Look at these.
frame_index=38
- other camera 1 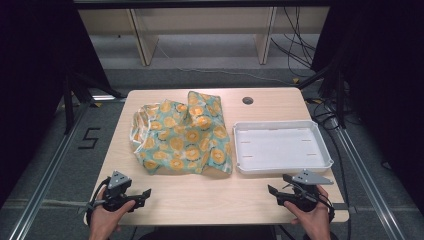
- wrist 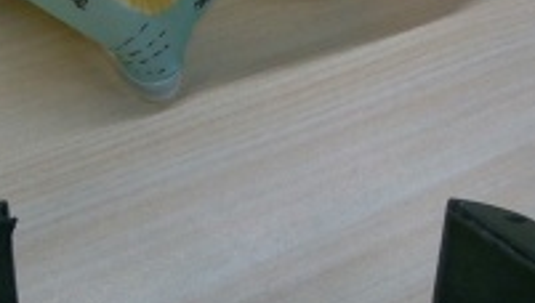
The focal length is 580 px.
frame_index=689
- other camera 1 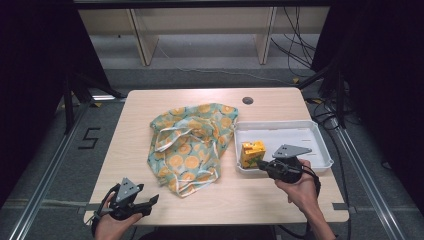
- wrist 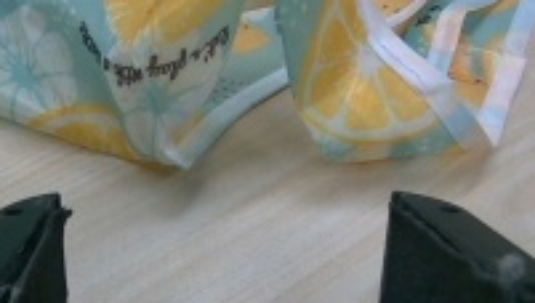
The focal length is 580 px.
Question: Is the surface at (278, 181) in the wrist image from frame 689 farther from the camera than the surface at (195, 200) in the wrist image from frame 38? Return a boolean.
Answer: true

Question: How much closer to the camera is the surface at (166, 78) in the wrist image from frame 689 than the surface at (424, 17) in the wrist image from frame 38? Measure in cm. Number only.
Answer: 4.7

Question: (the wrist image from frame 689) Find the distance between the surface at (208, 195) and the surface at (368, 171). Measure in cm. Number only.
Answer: 4.7

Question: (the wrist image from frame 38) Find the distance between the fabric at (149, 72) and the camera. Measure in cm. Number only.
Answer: 14.7

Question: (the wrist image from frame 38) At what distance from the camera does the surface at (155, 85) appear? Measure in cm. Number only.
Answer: 15.0

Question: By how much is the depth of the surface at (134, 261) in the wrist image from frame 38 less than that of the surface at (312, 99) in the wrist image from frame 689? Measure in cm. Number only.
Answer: 3.5

